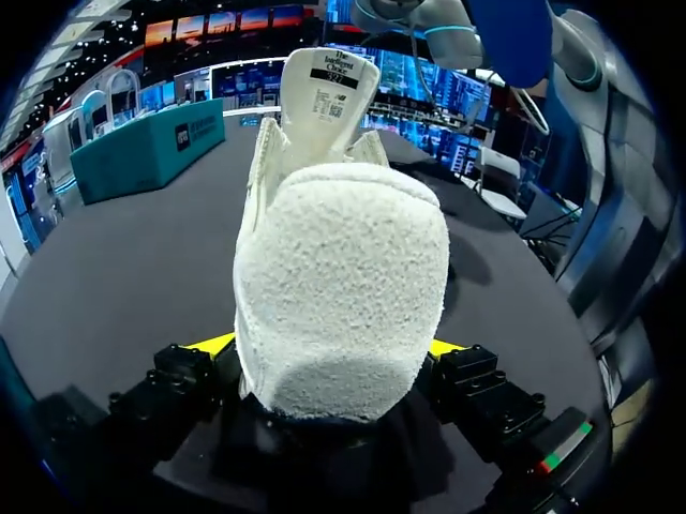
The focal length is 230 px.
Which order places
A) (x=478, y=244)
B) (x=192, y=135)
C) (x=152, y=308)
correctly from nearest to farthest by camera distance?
(x=152, y=308) → (x=478, y=244) → (x=192, y=135)

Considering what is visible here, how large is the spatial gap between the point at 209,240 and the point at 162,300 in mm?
84

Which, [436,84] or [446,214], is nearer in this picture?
[446,214]

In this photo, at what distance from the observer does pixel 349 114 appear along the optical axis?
0.14 metres

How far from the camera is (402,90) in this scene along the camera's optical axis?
1.91m

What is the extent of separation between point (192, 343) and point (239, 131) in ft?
2.58

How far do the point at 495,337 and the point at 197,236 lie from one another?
309mm

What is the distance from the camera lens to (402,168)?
1.415ft

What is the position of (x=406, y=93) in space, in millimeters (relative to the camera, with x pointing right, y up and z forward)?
(773, 1785, 1929)

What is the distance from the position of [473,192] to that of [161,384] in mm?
512

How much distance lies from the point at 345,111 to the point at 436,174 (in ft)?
1.21

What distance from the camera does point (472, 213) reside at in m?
0.31

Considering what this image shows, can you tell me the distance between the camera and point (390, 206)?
2.01 inches

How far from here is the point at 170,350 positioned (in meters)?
0.06

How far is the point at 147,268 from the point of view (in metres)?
0.17

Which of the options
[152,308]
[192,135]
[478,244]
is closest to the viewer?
[152,308]

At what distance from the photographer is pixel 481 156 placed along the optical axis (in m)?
1.36

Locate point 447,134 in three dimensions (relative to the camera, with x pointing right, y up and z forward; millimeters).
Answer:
(1257, 1380, 2070)

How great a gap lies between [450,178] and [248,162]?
42.9 cm

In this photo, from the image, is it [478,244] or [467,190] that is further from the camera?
[467,190]

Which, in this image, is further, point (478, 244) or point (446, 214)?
point (446, 214)

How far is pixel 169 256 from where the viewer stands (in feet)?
0.62

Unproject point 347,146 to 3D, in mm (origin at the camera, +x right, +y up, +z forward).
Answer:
(9, 82, 154)
